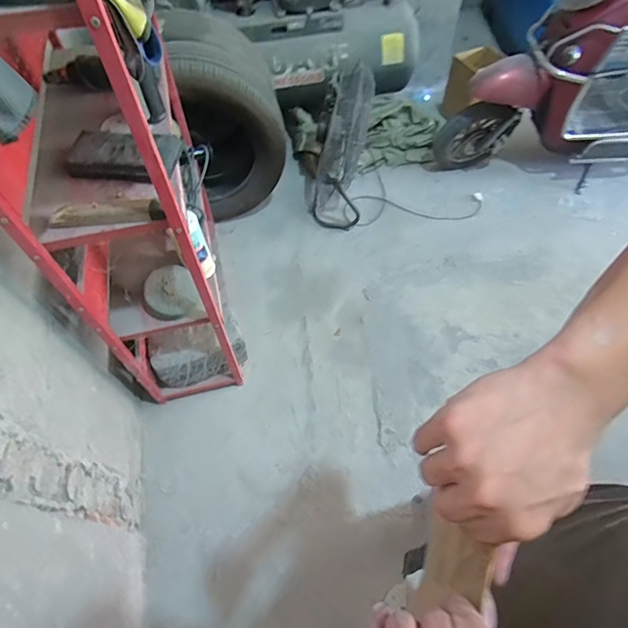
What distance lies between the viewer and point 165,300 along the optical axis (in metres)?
1.138

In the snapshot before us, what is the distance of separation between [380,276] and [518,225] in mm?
675

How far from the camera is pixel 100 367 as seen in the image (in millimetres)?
1232

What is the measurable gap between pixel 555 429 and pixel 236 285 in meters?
1.505

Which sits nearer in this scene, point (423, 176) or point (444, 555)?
point (444, 555)

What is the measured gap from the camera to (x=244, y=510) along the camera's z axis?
1.307m

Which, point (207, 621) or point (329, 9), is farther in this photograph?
point (329, 9)

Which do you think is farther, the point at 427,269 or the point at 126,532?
the point at 427,269

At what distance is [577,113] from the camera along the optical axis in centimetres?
169.6

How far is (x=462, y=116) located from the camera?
1.800m

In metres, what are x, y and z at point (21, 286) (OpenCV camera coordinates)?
(-0.636, -0.060, 0.933)

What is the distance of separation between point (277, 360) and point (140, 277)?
22.42 inches

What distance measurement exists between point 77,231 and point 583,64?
170.9cm

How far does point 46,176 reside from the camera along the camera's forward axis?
936 millimetres

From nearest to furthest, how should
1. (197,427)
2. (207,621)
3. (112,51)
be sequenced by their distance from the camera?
(112,51) < (207,621) < (197,427)

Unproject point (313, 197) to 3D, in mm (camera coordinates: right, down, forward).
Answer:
(-1, -525, 1937)

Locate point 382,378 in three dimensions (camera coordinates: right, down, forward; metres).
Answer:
(0.243, 0.229, 1.517)

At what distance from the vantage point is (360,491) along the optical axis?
4.303 ft

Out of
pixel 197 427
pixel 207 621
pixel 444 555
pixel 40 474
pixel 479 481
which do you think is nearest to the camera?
pixel 479 481

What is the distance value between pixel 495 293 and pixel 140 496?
143.3 centimetres

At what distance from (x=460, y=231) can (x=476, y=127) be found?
0.450 meters

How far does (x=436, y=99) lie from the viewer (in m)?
2.346

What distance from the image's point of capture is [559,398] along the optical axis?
0.253 meters
